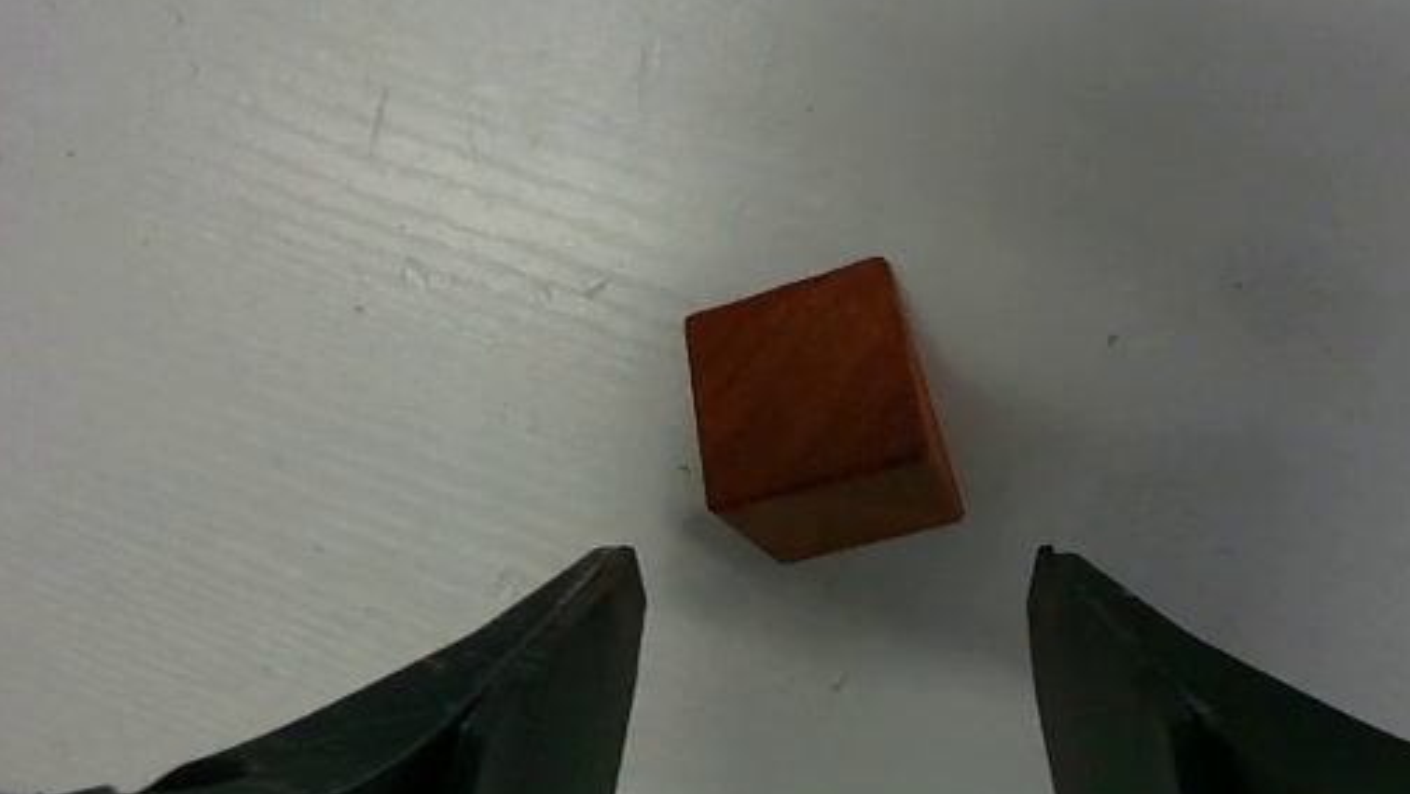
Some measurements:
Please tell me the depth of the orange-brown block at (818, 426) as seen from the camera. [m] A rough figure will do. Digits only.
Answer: 0.14
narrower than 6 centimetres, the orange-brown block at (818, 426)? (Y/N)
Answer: Y
